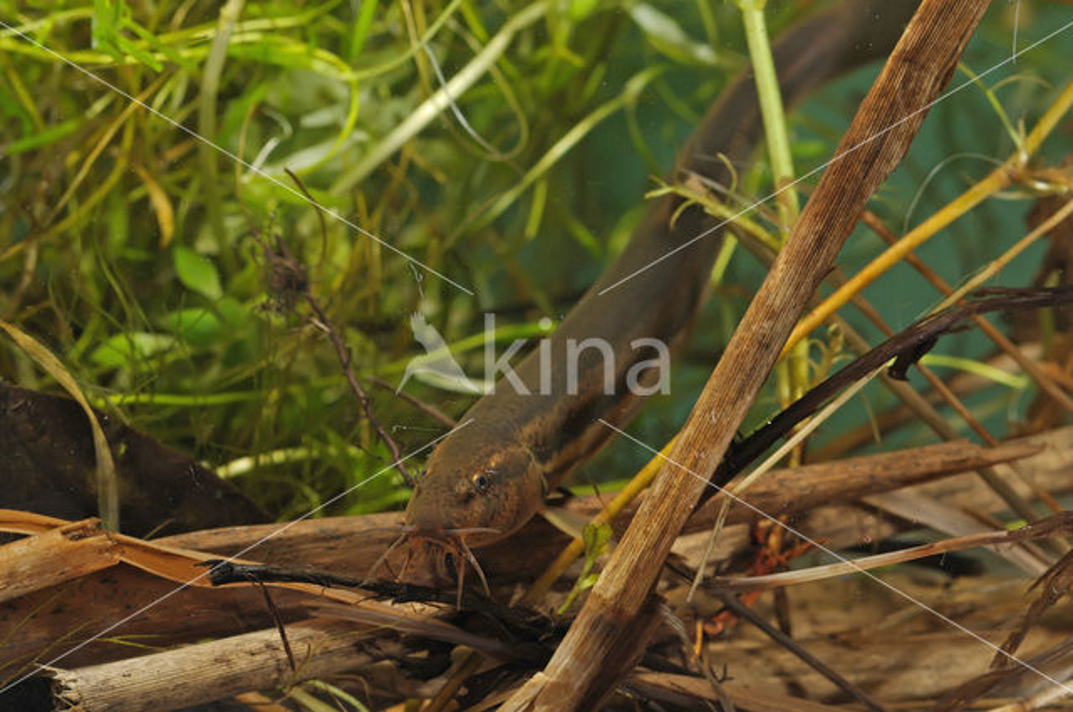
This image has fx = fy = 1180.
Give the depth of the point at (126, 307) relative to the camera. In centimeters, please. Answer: 17
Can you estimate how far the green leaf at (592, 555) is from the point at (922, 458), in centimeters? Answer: 6
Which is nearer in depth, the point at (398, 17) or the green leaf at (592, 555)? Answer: green leaf at (592, 555)
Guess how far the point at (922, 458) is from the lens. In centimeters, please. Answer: 18
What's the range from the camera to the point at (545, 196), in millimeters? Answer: 173
